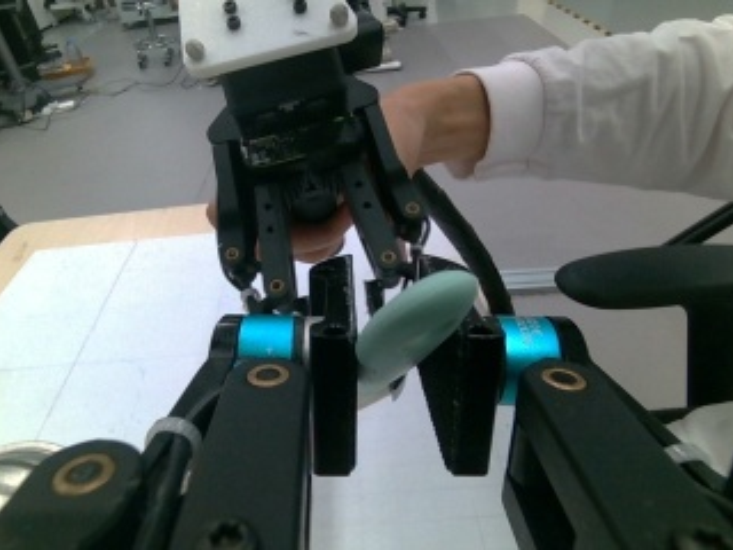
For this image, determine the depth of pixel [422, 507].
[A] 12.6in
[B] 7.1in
A
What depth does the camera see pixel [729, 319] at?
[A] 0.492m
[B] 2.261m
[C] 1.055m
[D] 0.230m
A
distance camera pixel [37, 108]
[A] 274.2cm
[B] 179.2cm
A
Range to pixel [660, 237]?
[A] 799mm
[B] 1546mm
B
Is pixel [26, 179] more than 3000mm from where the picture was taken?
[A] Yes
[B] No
B
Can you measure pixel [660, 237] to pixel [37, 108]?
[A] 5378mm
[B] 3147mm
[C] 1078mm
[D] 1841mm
B
